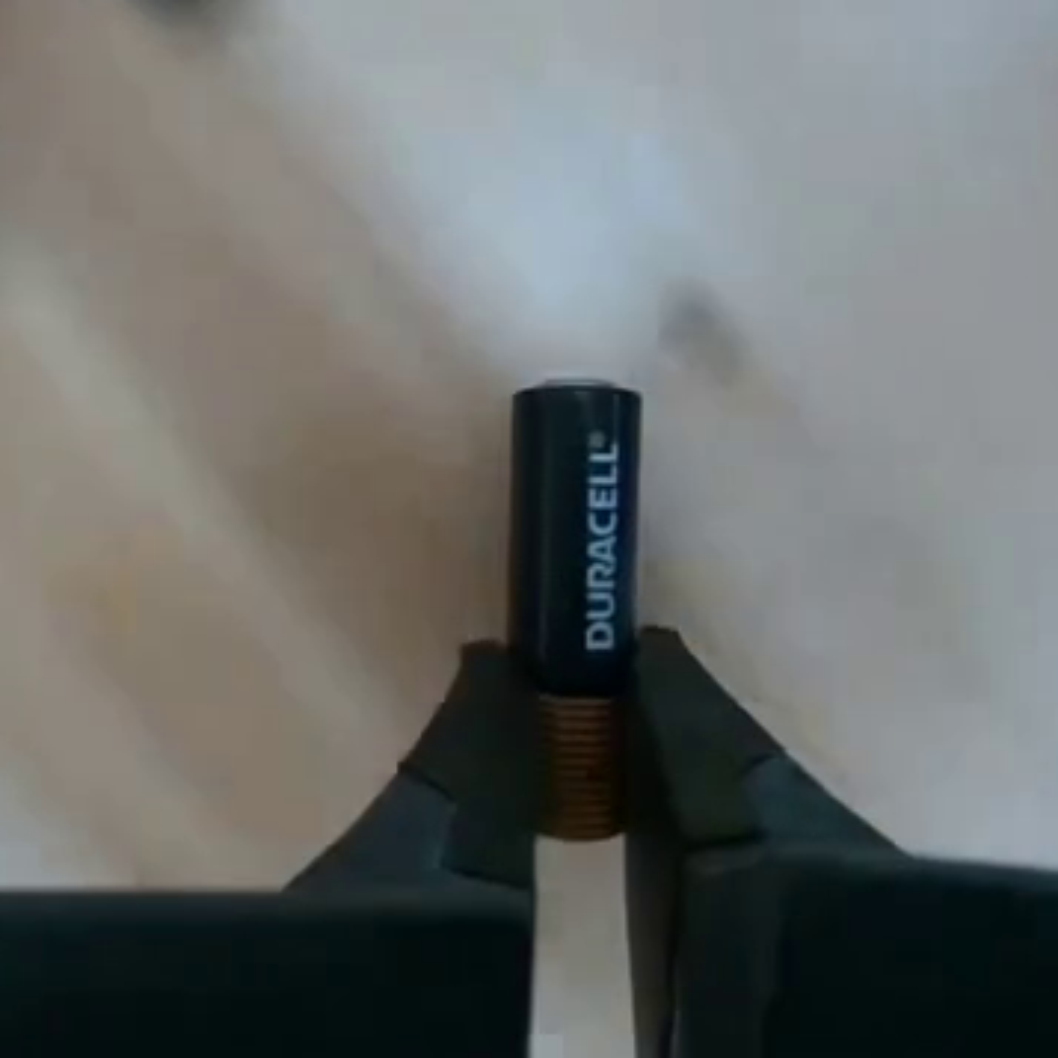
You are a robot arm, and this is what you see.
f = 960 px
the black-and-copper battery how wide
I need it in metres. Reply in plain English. It measures about 0.013m.
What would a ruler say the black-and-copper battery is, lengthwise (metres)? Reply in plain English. Probably 0.044m.
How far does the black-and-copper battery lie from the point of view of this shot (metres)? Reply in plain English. Roughly 0.096m.
